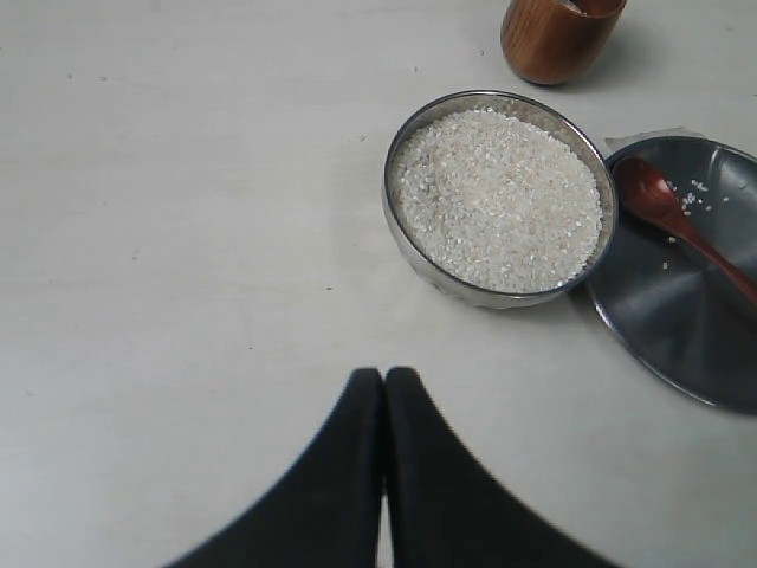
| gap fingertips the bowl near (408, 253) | 8.3 inches |
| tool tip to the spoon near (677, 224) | 13.8 inches |
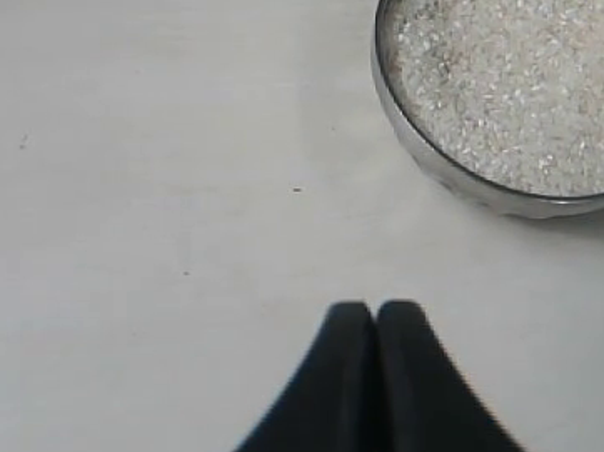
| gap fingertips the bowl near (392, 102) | 8.0 inches |
